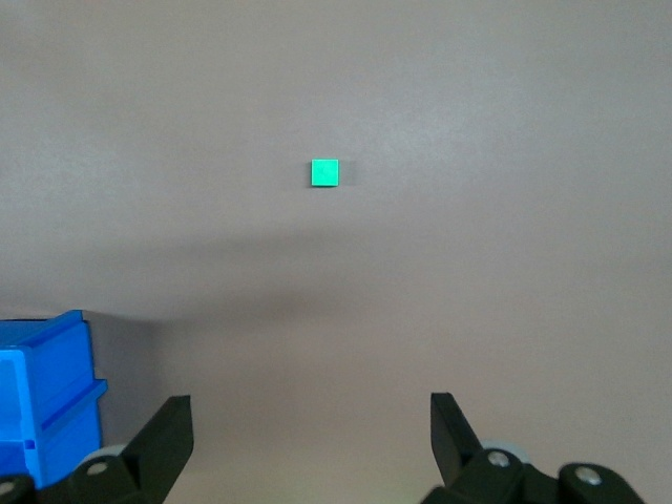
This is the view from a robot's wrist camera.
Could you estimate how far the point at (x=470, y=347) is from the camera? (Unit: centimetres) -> I'd estimate 61.9 cm.
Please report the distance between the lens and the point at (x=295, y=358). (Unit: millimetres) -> Close to 631 mm.
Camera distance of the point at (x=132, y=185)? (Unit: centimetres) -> Roughly 58.6 cm from the viewpoint.
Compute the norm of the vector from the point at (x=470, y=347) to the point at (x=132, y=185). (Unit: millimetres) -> Estimated: 557 mm.
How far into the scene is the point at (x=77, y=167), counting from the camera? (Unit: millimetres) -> 583 mm from the camera.
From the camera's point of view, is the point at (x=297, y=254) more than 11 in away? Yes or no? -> yes
